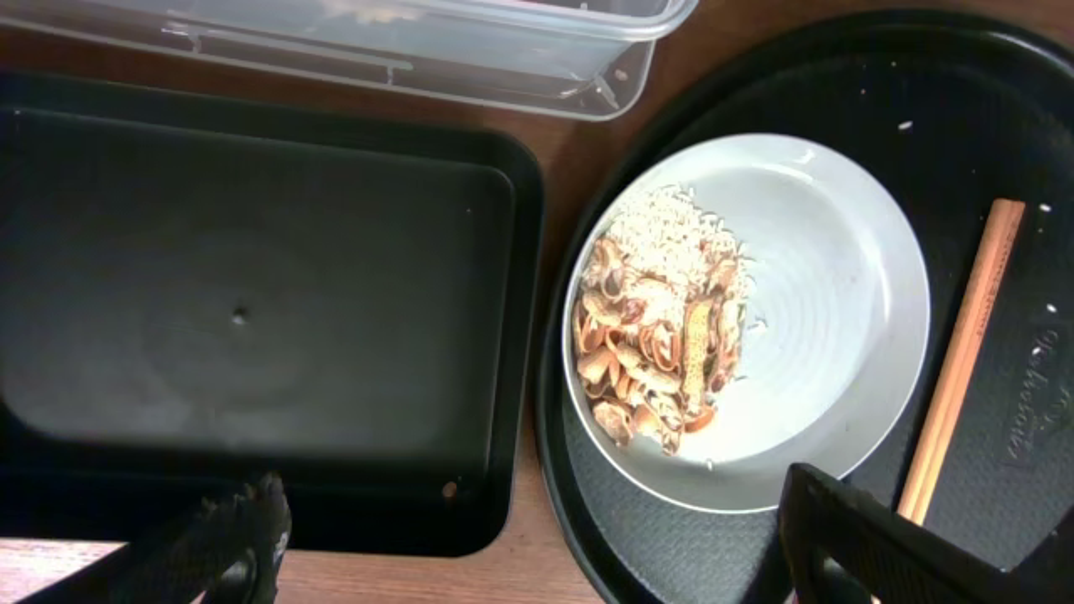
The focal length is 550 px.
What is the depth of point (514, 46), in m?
0.246
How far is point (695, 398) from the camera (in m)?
0.273
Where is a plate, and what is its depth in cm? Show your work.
Pixel: (814, 396)
Opposite edges: (572, 397), (917, 245)
Size in the image = √((917 − 572)² + (397 − 245)²) = 377 px
Physical size ≈ 18.7 cm
Distance = focal length × physical size / size in the image = 550 × 18.7 / 377 = 27.3 cm
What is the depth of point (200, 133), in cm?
24.5
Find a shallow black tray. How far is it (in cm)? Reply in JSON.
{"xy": [271, 257], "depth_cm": 25.5}
